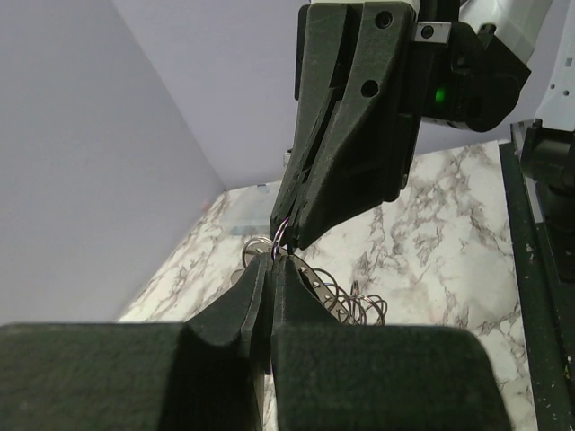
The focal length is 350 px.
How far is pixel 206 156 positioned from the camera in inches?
39.67

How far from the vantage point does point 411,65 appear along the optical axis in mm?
181

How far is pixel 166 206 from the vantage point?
0.87 metres

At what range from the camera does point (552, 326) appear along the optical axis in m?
0.38

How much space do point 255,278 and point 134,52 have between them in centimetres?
89.6

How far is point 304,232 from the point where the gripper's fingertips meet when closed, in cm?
1.9

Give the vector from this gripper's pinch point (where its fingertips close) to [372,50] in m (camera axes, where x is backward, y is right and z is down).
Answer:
(-0.015, 0.045, -0.098)

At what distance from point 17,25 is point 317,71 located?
2.349 feet

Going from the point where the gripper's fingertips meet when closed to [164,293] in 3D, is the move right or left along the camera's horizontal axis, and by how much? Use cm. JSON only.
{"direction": "left", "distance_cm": 25.3}

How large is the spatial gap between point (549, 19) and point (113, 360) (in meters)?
0.77

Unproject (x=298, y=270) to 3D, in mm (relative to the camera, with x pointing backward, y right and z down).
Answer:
(-131, 3, 19)

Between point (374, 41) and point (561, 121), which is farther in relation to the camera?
point (561, 121)

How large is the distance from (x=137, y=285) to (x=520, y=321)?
2.355ft

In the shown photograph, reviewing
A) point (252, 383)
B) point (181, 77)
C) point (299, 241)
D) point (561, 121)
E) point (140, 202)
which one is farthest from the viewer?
point (181, 77)

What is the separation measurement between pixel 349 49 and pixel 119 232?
71.5 cm

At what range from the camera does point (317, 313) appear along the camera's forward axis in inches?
3.38

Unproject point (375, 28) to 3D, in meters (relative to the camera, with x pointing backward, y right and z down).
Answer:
(-0.163, 0.040, -0.090)

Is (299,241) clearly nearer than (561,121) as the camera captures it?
Yes

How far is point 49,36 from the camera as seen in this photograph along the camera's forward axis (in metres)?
0.66

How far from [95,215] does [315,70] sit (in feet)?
2.23

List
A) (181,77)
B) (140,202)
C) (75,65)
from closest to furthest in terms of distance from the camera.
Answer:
(75,65)
(140,202)
(181,77)

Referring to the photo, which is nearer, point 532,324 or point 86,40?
point 532,324

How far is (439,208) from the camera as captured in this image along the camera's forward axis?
58.7 centimetres

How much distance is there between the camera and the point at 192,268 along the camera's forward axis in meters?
0.76

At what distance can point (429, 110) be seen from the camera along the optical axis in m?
0.28

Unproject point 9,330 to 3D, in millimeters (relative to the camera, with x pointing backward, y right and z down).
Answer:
(-34, -28, 11)

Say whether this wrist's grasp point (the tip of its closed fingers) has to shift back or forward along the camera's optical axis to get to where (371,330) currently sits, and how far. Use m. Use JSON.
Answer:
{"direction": "back", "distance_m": 0.114}
